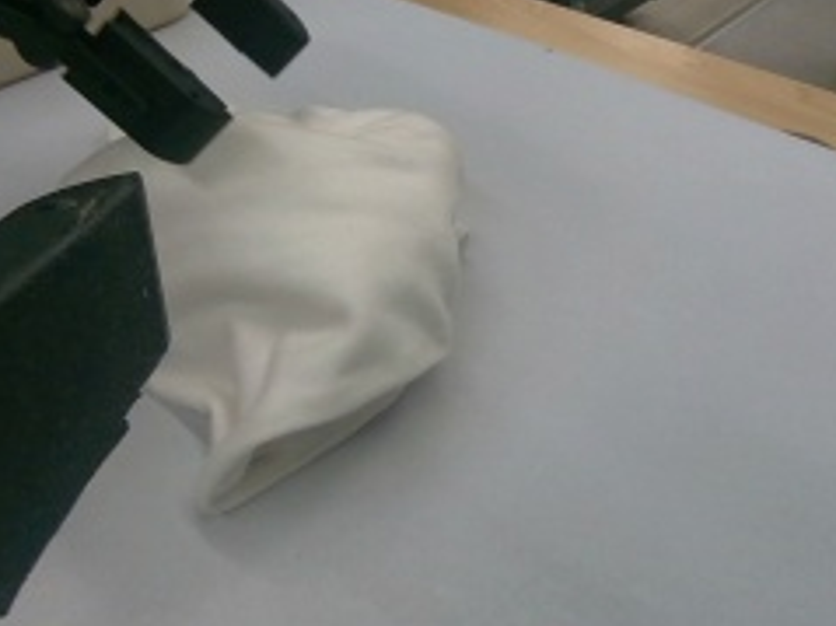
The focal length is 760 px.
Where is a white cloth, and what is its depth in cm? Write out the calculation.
Position in the image: (306, 218)
Edges: (242, 116), (363, 426)
Size in pixels = √((363 − 242)² + (426 − 116)²) = 333 px
Physical size ≈ 10.8 cm
Distance = focal length × physical size / size in pixels = 760 × 10.8 / 333 = 24.6 cm
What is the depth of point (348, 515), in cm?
22.4
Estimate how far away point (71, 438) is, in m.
0.073
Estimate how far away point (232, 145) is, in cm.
24.5
